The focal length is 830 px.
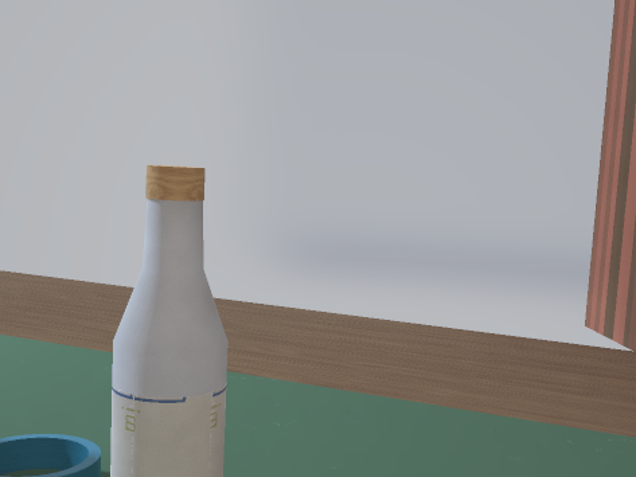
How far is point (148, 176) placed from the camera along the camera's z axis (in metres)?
0.43

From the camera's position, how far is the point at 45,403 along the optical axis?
77.7cm

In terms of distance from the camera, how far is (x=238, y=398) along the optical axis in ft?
2.69

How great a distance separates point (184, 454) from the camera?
42.6 centimetres

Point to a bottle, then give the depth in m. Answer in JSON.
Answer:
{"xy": [168, 403], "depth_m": 0.421}

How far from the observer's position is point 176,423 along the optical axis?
1.388 ft

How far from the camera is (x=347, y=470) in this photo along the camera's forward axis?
637 mm

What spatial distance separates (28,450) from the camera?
616mm
